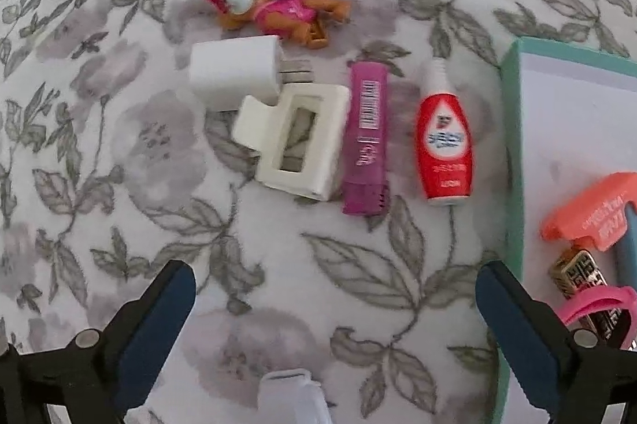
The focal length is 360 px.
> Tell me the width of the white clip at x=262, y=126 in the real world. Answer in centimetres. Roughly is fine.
Around 5 cm.
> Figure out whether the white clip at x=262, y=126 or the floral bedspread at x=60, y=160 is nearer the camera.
The white clip.
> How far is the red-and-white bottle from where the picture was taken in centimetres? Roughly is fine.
Around 16 cm.
